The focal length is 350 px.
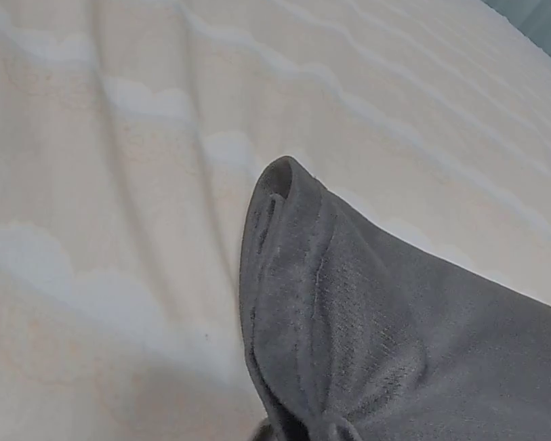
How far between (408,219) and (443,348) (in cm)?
5.8

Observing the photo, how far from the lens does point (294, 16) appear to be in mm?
220

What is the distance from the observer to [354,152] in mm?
160

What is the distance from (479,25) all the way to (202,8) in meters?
0.59

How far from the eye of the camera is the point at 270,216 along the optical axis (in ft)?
0.38

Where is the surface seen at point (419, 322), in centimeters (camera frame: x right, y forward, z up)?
(5.0, 11.4, -3.6)

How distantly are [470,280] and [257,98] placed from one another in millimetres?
123

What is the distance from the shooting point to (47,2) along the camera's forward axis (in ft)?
0.45

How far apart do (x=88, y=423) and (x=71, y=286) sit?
0.109ft

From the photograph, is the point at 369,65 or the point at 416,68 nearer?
the point at 369,65

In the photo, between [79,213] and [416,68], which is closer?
[79,213]

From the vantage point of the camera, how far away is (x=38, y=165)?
0.312ft

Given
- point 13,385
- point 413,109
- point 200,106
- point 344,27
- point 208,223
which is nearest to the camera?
point 13,385

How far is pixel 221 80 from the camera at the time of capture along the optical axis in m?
0.15

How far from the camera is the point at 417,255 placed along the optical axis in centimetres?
13.2

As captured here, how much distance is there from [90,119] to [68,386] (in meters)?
0.09

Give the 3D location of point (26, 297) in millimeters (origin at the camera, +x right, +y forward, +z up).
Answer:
(-61, 75, -18)

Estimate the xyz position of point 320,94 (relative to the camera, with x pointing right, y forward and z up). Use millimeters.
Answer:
(23, 177, 66)

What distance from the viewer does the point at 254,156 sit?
0.13 meters

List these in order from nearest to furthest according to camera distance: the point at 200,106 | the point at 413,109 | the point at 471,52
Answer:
the point at 200,106 → the point at 413,109 → the point at 471,52

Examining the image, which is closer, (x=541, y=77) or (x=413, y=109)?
(x=413, y=109)

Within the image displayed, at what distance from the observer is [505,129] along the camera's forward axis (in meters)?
0.27

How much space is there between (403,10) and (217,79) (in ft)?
1.02
